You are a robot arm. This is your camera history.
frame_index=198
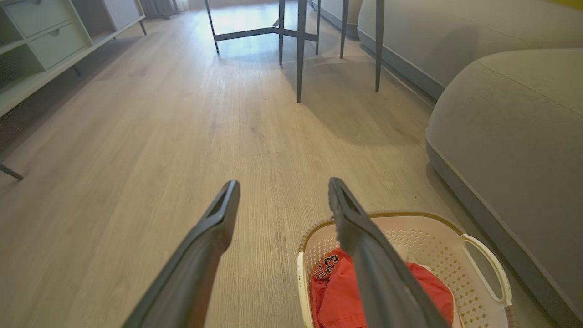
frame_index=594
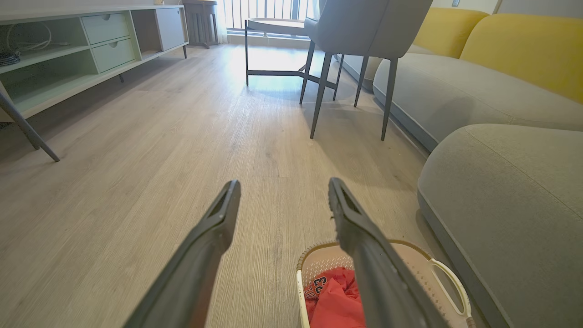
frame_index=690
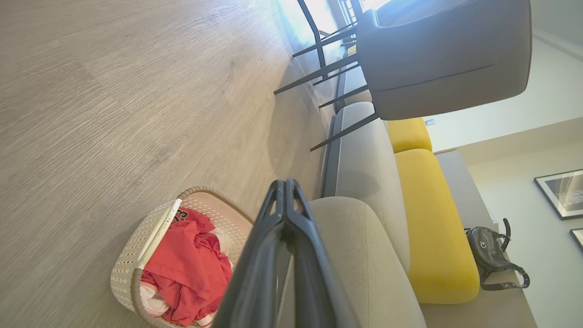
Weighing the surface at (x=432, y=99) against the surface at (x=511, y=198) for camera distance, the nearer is the surface at (x=432, y=99).
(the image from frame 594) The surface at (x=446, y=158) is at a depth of 60.0 centimetres.
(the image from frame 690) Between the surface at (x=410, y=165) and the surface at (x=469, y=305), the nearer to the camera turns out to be the surface at (x=469, y=305).
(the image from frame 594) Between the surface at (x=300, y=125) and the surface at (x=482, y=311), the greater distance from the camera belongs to the surface at (x=300, y=125).
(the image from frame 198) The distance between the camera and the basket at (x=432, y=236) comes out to 42.5 centimetres.
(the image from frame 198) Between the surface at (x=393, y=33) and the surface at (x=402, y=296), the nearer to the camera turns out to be the surface at (x=402, y=296).
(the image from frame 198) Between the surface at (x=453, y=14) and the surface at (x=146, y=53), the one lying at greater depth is the surface at (x=146, y=53).
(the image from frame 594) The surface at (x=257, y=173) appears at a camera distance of 91.0 centimetres.
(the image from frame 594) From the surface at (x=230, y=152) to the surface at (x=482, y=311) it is 96.6 centimetres.
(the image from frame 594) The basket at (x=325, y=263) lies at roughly 50.6 centimetres from the camera.
